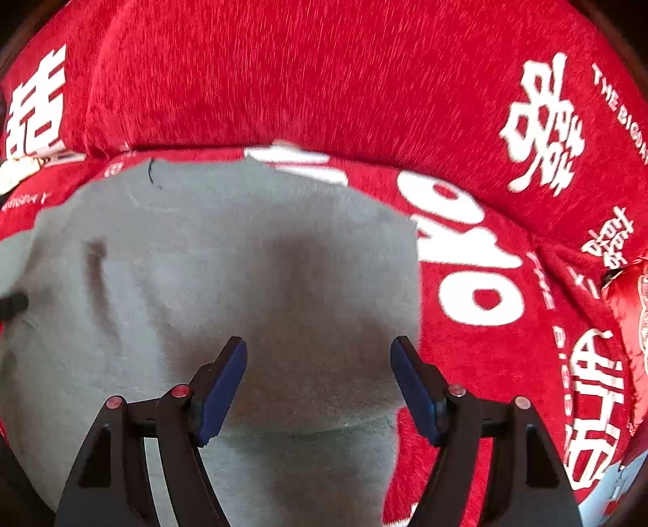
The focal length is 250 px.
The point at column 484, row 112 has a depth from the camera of 7 inches.
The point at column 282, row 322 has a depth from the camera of 7 inches.
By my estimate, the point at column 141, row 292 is 6 inches from the camera.
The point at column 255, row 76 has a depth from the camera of 7 inches.
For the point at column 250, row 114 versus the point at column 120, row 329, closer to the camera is the point at column 120, row 329.
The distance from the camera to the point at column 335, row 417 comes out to 5 inches.
